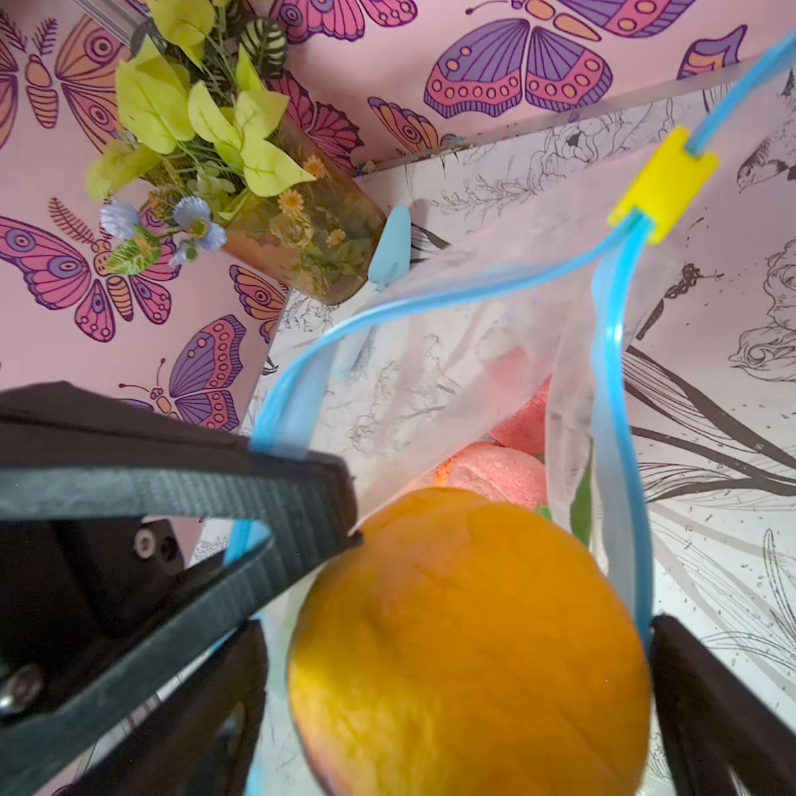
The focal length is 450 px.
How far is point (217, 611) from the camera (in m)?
0.08
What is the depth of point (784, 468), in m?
0.26
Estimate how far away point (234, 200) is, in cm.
45.6
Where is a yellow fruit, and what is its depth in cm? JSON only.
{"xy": [468, 664], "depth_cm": 7.6}
